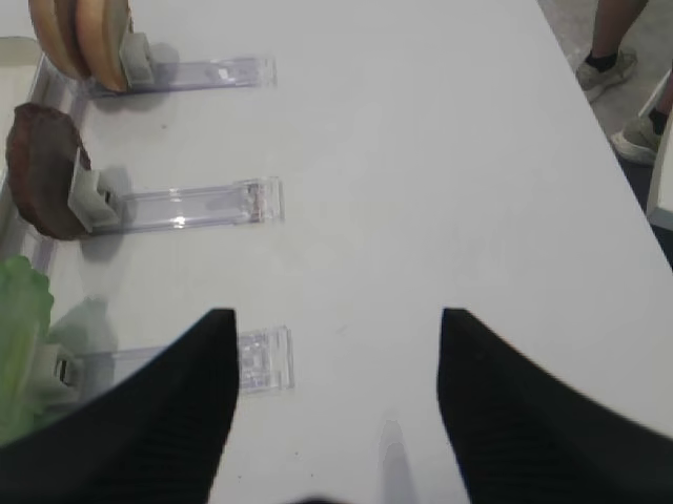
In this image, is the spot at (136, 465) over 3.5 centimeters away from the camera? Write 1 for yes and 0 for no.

1

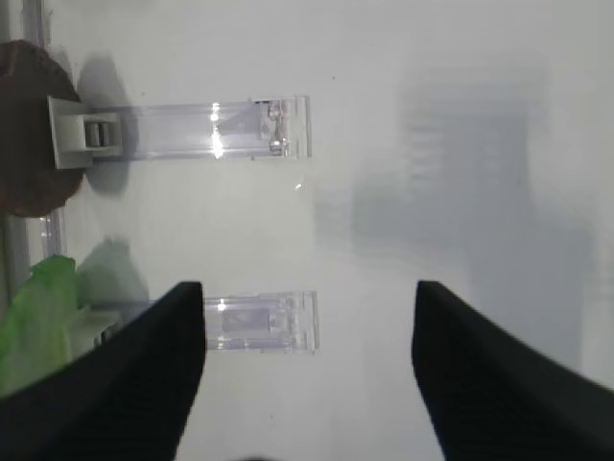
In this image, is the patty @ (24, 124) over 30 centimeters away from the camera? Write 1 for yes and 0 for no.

0

